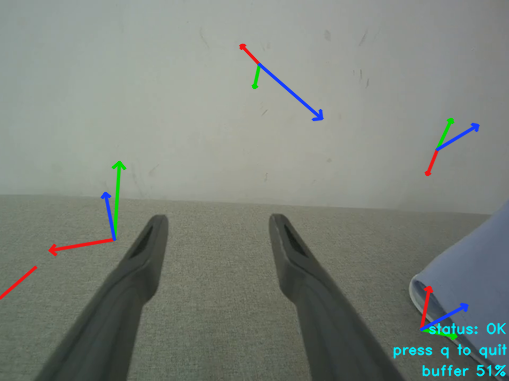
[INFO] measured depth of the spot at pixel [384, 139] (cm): 55
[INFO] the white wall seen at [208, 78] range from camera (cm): 43
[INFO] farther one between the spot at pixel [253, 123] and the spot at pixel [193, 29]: spot at pixel [253, 123]
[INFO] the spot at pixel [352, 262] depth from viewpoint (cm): 30
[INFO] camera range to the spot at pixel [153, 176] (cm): 50
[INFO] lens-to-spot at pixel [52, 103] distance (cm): 40
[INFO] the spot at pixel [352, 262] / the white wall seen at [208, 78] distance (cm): 35
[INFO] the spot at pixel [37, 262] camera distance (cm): 23
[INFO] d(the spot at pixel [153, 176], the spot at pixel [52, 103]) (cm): 21
